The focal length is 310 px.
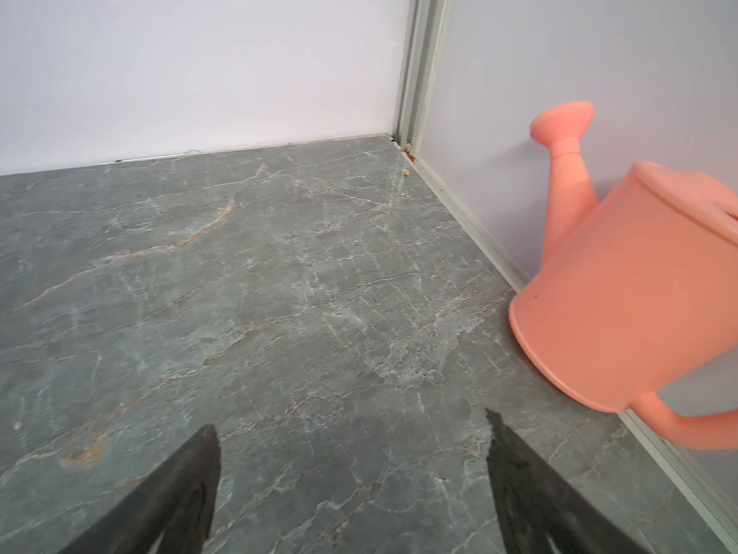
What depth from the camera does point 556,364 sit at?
21.3 cm

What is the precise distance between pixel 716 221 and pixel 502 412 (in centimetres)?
13.8

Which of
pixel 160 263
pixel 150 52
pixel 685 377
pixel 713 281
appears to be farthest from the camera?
pixel 150 52

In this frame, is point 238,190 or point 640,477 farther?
point 238,190

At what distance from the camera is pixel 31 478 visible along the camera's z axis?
6.01 inches

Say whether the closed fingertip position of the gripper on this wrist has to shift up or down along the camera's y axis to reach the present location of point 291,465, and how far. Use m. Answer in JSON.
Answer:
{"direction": "down", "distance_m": 0.048}

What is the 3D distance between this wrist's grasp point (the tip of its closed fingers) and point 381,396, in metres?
0.109

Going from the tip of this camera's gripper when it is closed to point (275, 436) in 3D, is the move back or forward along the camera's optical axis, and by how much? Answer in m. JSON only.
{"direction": "forward", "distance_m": 0.083}

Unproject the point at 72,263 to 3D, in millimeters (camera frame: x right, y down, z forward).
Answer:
(-245, -10, 242)

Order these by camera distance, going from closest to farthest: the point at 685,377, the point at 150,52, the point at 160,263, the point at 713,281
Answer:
the point at 713,281 → the point at 685,377 → the point at 160,263 → the point at 150,52

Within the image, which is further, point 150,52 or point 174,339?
point 150,52

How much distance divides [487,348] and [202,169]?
345 millimetres

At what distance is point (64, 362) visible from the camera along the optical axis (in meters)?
0.192

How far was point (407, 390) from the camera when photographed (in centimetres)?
20.7

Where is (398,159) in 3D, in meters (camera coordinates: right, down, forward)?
(0.037, -0.144, 0.405)

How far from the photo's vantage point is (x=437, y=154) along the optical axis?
1.379ft

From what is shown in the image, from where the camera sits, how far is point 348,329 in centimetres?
23.1

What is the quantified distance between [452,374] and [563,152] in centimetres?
16.3

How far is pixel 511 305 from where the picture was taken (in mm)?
249

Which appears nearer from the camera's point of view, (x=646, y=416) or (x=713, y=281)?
(x=713, y=281)

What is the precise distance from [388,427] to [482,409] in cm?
6.3

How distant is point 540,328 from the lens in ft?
0.716

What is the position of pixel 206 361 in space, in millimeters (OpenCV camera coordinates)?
(-109, 53, 203)

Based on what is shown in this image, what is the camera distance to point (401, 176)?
378 millimetres

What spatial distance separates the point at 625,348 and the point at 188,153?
0.465 m

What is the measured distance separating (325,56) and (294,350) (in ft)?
1.104

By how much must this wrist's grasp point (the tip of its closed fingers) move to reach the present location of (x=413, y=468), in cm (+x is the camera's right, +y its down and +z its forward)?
(2.9, 5.2, 8.2)
